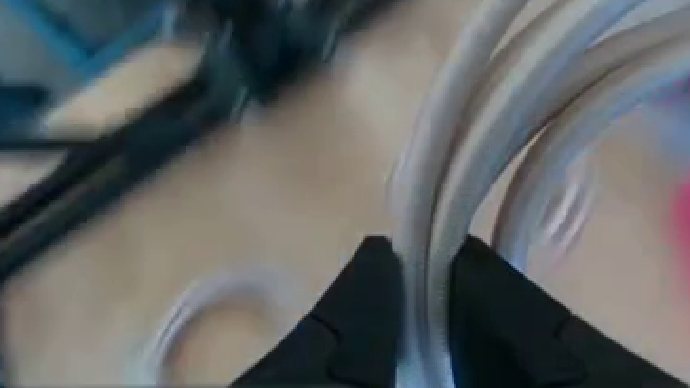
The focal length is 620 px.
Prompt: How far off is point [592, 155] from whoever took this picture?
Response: 442 mm.

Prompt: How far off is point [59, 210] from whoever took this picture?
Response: 611 mm.

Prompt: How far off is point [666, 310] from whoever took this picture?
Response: 373 mm.

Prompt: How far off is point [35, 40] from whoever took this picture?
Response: 2400 mm.

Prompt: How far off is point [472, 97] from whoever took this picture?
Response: 104 mm.

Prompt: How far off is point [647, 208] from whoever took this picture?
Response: 407 mm.

